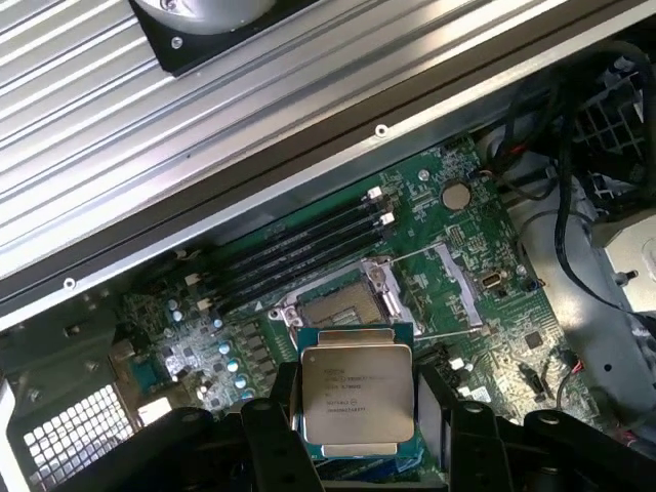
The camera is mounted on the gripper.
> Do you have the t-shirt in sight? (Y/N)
N.
